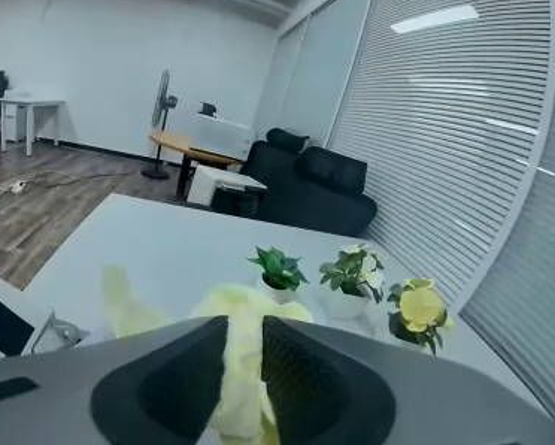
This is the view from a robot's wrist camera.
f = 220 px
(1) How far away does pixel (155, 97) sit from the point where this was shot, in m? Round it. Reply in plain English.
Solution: From where the picture was taken, pixel (155, 97) is about 2.65 m away.
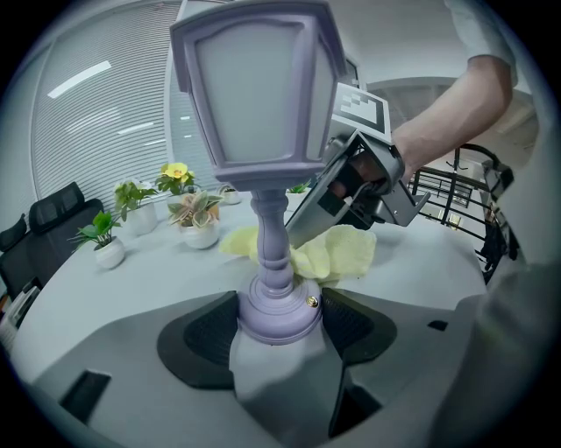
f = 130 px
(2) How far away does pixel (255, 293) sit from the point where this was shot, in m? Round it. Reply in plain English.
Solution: From where the picture was taken, pixel (255, 293) is about 0.10 m away.
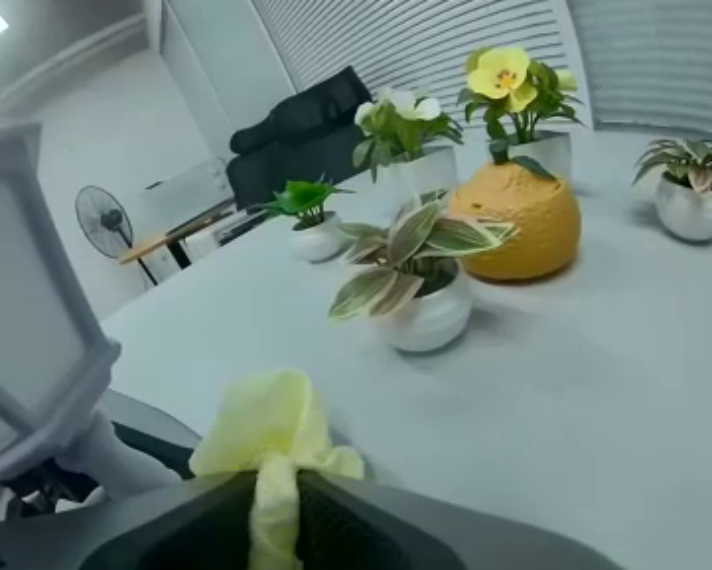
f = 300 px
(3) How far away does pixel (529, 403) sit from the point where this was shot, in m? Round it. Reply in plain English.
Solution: From where the picture was taken, pixel (529, 403) is about 0.13 m away.
